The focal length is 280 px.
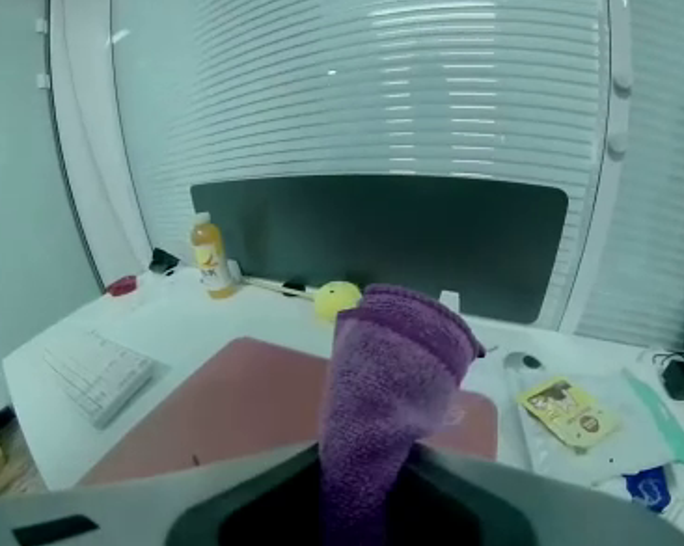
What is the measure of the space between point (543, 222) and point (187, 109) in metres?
0.803

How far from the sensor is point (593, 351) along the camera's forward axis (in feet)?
1.196

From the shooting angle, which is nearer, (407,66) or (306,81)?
(407,66)

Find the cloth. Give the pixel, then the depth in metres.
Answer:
(373,459), 0.073 metres

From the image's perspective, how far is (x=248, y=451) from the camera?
277mm

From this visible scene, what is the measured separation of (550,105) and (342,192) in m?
0.361

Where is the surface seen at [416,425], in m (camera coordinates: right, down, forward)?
(0.024, 0.048, 0.080)

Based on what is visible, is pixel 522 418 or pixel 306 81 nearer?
pixel 522 418

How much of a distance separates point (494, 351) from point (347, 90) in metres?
0.506

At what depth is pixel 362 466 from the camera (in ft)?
0.240

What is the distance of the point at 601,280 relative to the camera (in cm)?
36.2

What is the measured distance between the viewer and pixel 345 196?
19.52 inches

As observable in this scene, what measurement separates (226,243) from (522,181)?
2.117ft

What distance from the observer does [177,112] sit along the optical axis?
25.30 inches

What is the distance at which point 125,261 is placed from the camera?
64.92 inches

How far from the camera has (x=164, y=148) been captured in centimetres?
71.1

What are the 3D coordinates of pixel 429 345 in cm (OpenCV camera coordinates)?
(3.0, 2.5, 9.1)

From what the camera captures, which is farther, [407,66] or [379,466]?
[407,66]
